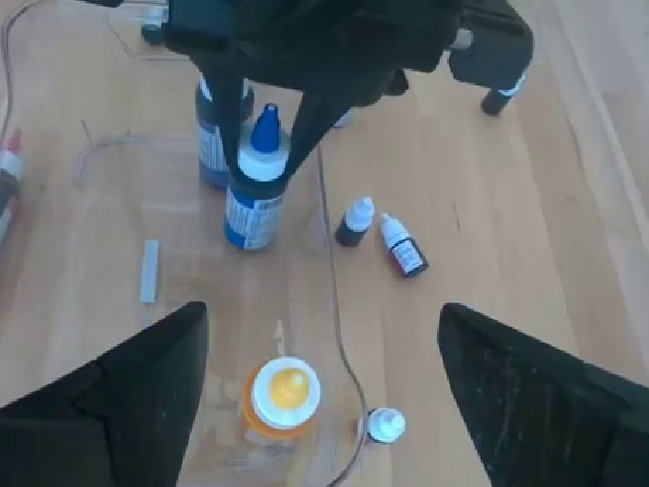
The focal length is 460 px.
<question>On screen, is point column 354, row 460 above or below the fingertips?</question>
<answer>Below.</answer>
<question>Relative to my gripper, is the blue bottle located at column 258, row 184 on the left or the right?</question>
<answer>Left.</answer>
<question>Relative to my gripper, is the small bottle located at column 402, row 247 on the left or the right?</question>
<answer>Right.</answer>
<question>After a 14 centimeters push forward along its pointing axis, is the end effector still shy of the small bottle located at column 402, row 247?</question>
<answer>Yep.</answer>
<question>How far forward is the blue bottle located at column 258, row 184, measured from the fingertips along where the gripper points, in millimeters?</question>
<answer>Around 142 millimeters.</answer>
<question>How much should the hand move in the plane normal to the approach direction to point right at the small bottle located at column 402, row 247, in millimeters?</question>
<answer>Right 71 millimeters / down 51 millimeters.</answer>
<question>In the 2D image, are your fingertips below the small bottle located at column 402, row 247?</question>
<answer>Yep.</answer>
